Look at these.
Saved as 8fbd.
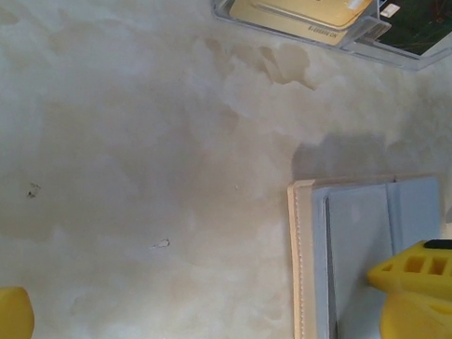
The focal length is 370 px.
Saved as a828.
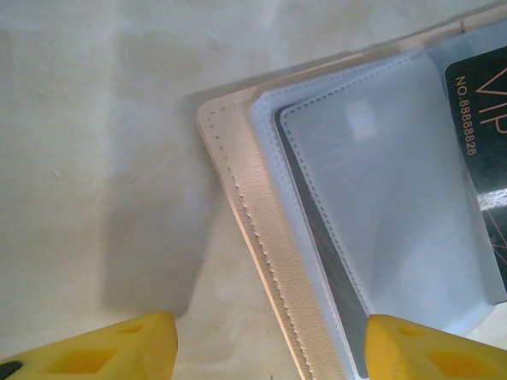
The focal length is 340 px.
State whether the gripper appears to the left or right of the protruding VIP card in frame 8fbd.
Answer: Left
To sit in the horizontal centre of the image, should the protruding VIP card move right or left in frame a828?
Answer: Left
